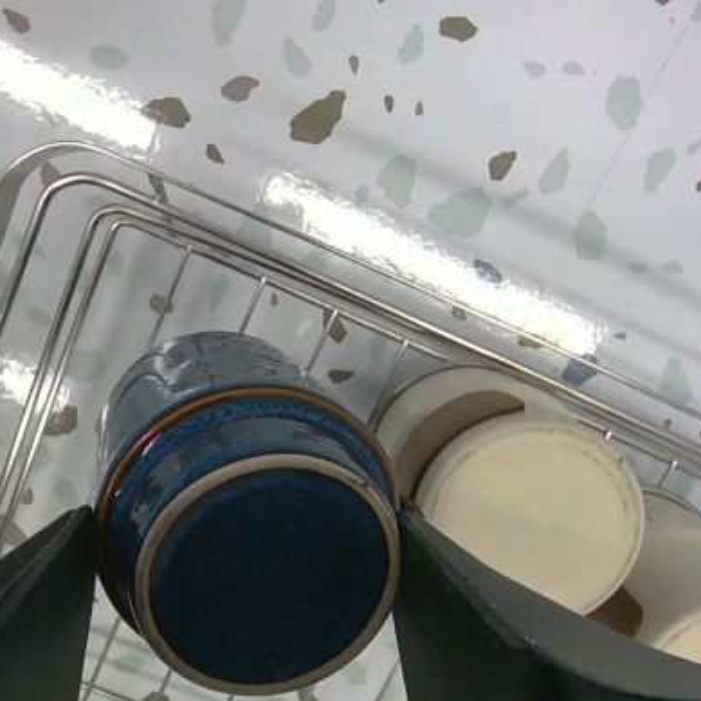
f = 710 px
- object width the dark blue mug: 57mm.
